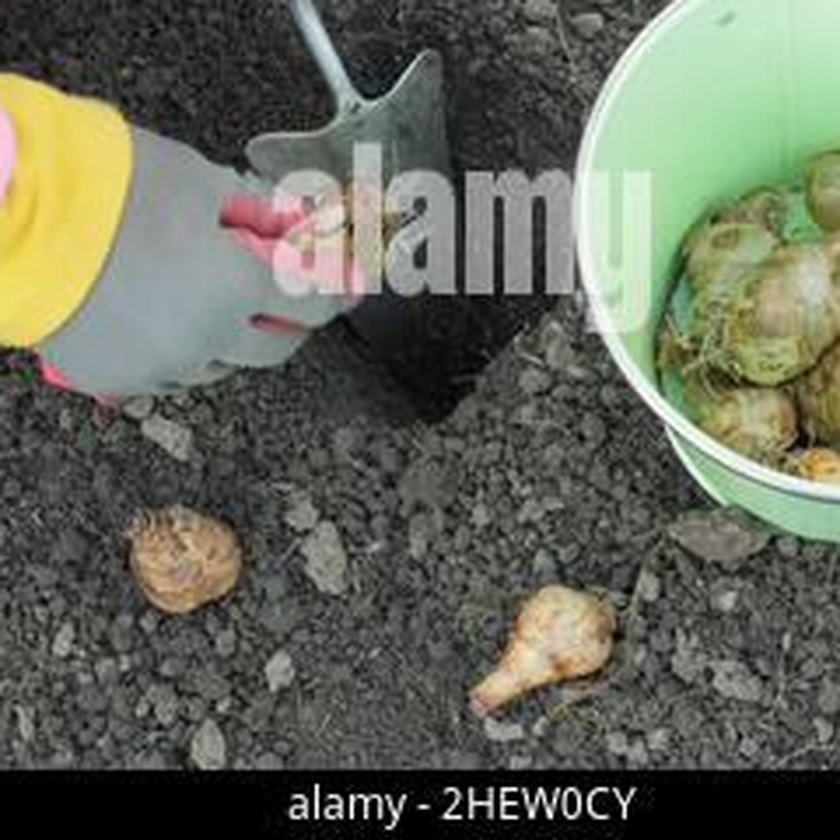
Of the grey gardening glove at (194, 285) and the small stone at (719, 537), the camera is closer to the grey gardening glove.
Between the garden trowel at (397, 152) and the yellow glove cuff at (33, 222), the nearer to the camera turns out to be the yellow glove cuff.
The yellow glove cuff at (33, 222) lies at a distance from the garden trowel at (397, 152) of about 0.3 m.
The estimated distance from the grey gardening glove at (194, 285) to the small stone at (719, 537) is 0.3 m.
